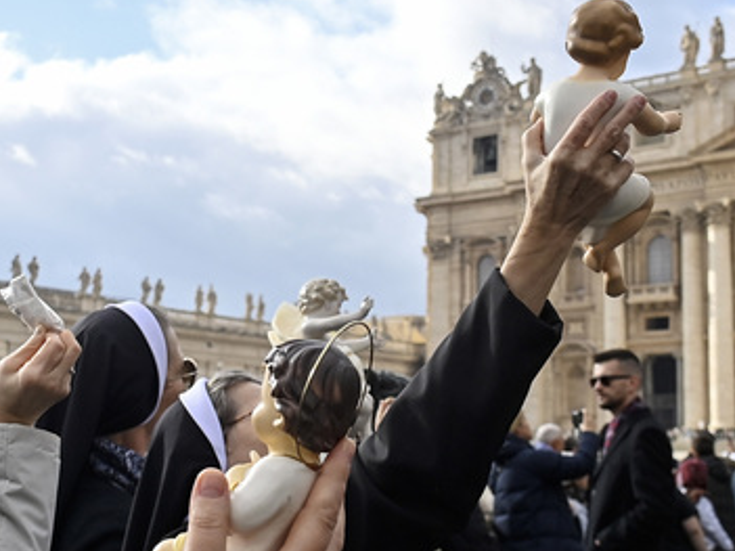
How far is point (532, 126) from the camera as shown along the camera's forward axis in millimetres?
1854

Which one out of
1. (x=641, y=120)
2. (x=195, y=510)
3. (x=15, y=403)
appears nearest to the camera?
(x=195, y=510)

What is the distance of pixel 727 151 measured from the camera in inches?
1805

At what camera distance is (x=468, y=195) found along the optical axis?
51478 mm

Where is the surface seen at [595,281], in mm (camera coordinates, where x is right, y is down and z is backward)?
(9547, 347, -48430)

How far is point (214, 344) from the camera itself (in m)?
46.6

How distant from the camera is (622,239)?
1.88m

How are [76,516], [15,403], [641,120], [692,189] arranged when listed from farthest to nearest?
[692,189] > [76,516] > [15,403] > [641,120]

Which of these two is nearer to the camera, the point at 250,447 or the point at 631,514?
the point at 250,447

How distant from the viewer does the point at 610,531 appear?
6129 mm

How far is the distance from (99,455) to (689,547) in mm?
6799

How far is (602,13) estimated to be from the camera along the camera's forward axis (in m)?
1.81

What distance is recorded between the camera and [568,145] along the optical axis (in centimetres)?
174

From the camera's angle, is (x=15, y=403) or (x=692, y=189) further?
(x=692, y=189)

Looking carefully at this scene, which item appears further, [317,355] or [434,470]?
[434,470]

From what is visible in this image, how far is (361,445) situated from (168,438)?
1.31ft

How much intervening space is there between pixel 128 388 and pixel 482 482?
120 centimetres

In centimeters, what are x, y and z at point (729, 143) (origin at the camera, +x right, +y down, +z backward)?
(1413, -510, -4610)

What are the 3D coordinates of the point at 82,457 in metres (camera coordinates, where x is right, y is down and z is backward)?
(-0.75, 0.48, -2.82)

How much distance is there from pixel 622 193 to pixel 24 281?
1.32 metres

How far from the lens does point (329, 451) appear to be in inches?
48.1

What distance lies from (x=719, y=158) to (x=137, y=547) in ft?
151

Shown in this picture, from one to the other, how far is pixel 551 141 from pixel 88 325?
1.63 m
